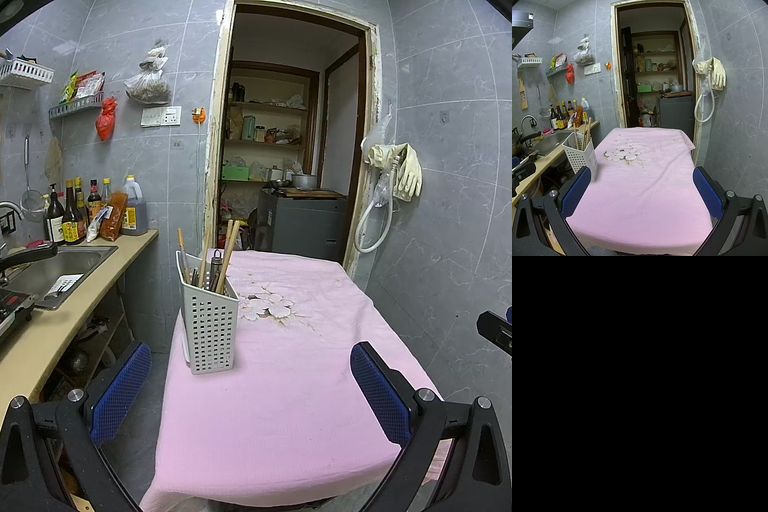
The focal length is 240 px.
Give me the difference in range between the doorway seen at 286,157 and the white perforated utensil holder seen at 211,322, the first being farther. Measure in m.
1.858

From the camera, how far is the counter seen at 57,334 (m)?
0.339

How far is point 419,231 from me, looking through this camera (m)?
0.807

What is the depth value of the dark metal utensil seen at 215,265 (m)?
0.383

